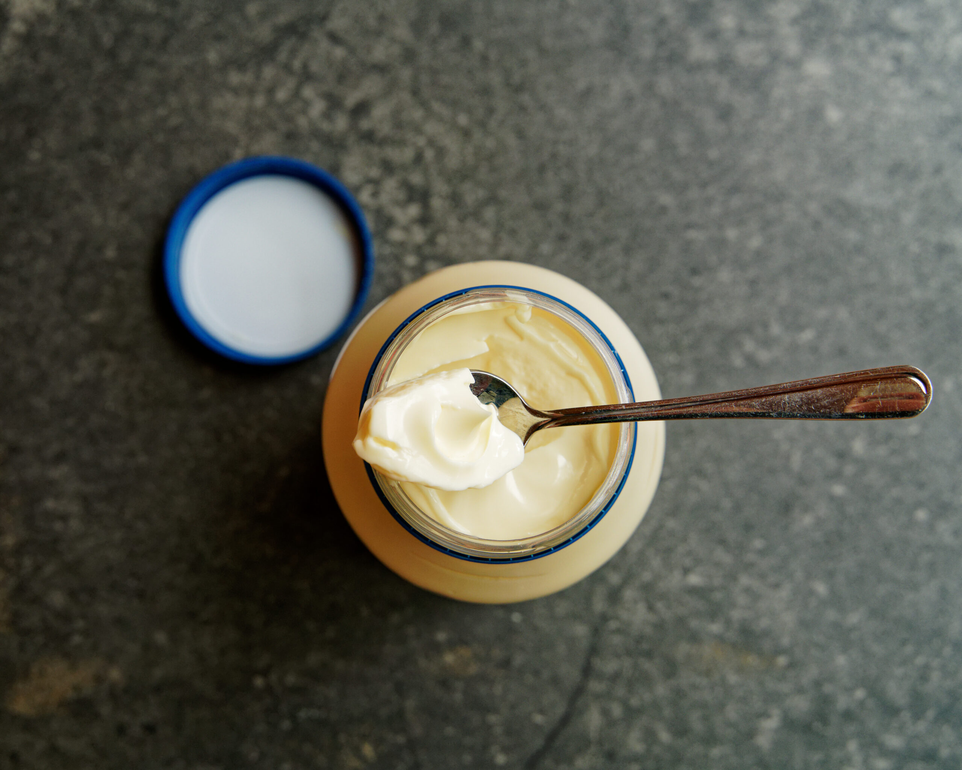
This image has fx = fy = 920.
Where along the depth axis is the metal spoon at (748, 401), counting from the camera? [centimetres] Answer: I'd estimate 22.1 cm.
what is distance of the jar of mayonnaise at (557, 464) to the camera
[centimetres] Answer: Roughly 24.6 cm from the viewpoint.
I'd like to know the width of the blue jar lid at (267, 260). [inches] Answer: 3.0 in, roughly.
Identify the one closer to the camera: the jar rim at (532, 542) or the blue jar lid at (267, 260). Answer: That's the jar rim.
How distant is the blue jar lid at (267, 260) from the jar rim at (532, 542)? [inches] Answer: The distance is about 6.4 in.
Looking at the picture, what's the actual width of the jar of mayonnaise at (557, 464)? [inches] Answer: Around 3.6 in across.
